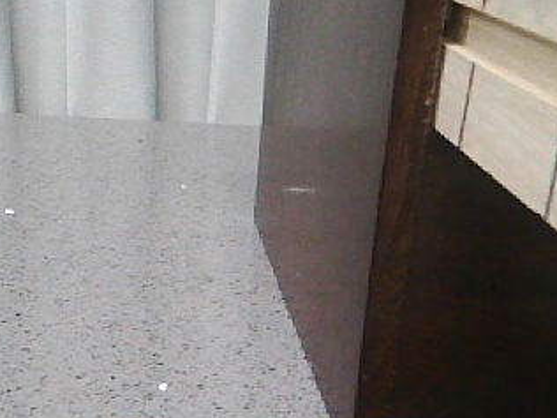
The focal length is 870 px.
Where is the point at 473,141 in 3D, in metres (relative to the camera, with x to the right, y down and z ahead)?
(0.050, -0.017, 0.230)

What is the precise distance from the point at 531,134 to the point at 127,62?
1.890ft

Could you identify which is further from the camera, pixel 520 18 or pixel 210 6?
pixel 210 6

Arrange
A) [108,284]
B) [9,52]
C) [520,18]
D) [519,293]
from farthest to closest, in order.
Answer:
1. [9,52]
2. [108,284]
3. [519,293]
4. [520,18]

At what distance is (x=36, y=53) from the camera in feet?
2.407

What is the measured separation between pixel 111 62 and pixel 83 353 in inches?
16.94

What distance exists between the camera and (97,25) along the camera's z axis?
2.363 ft

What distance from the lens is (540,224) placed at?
27.1 centimetres

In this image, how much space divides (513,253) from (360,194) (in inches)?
1.97

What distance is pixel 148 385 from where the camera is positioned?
12.90 inches

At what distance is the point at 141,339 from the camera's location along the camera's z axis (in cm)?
36.3

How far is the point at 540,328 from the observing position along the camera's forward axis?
0.928 feet

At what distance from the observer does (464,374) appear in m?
0.285

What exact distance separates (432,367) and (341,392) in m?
0.035

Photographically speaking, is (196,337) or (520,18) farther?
(196,337)

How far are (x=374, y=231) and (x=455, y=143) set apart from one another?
3.8cm

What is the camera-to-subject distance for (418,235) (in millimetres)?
266

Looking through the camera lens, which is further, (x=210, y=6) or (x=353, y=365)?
(x=210, y=6)

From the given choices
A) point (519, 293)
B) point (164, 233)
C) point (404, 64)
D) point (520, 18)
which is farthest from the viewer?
point (164, 233)

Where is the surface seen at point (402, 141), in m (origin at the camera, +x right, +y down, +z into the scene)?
(0.036, -0.019, 0.256)

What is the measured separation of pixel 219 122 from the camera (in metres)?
0.759

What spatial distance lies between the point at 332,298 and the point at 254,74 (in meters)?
0.455

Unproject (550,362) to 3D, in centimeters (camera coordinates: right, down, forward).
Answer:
(8.8, 5.0, 28.8)
